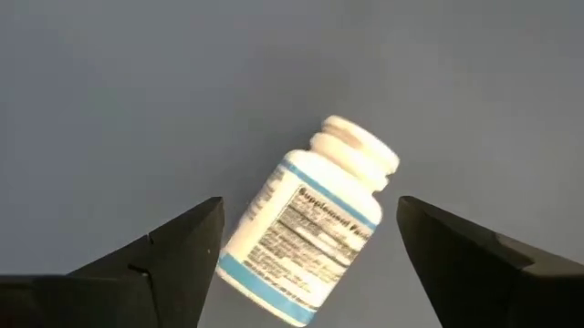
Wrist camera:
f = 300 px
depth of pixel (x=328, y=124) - 13.0 centimeters
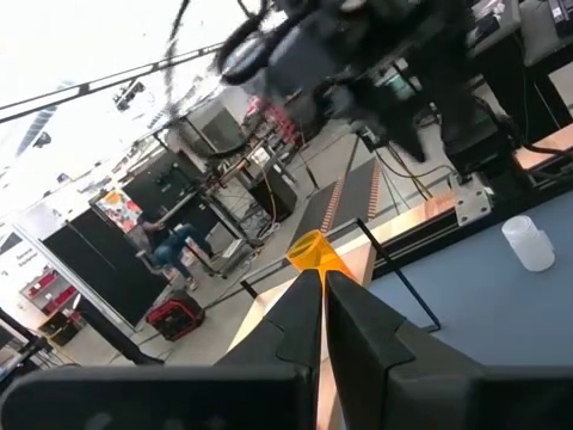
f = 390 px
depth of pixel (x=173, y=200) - 390.3 centimeters
